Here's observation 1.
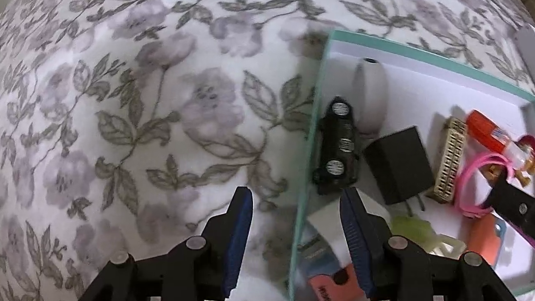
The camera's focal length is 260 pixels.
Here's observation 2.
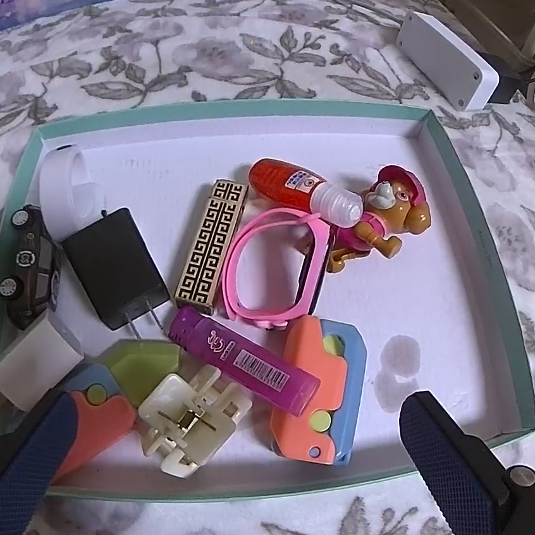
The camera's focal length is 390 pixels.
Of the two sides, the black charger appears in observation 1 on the right.
